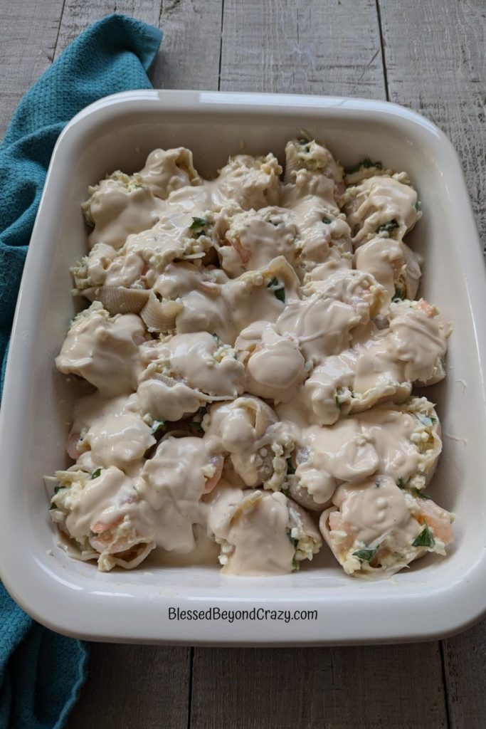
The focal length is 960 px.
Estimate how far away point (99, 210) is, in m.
0.610
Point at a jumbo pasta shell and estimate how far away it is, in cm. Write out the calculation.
Pixel: (119, 299)
Endpoints: (83, 294), (146, 302)
Span in pixels = sqrt((146 - 83)**2 + (302 - 294)**2) = 64 px
Actual span ~ 3.9 cm
Distance = focal length * actual span / span in pixels = 960 * 3.9 / 64 = 58.5 cm
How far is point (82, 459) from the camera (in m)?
0.561
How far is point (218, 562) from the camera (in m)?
0.556
